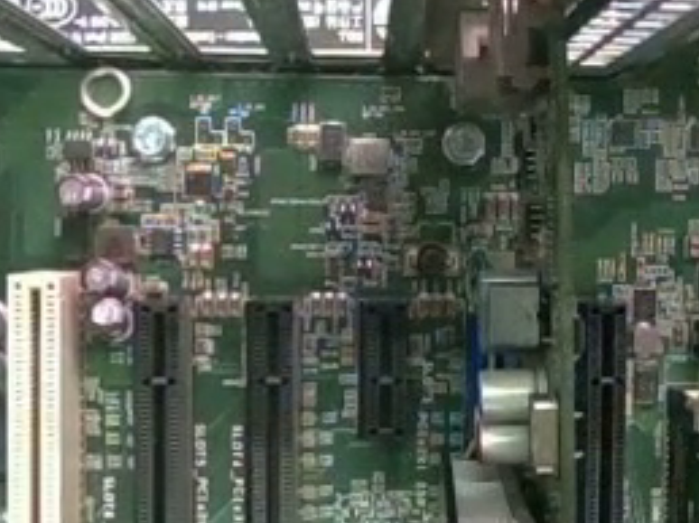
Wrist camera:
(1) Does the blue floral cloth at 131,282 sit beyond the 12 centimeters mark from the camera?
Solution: No blue floral cloth in view
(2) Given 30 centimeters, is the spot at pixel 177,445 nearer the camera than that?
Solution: Yes
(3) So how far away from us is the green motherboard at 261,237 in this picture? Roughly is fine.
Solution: 20 centimeters
